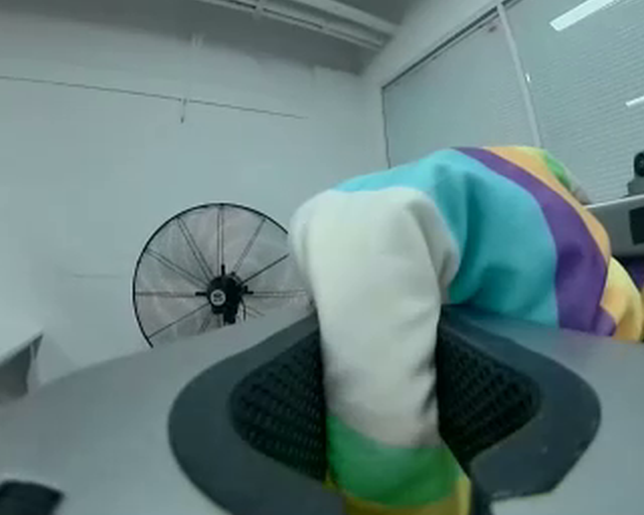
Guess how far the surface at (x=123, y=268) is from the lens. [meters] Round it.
1.62

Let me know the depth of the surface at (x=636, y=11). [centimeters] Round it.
48

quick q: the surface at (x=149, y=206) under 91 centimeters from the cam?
No

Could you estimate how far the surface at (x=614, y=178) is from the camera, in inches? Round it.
30

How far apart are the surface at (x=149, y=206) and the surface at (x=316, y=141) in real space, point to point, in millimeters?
1159

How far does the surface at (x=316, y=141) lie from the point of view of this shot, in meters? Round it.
2.05

